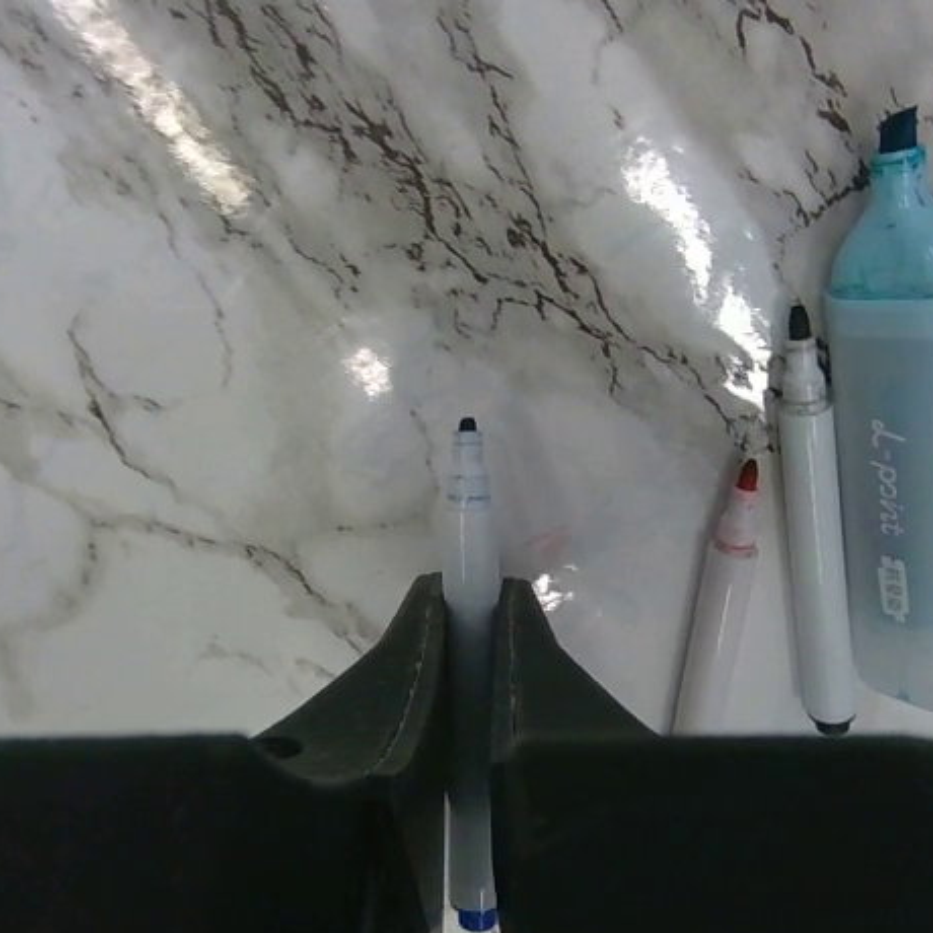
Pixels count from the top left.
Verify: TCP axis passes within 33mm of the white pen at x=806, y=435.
No

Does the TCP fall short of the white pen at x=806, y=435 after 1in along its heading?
No

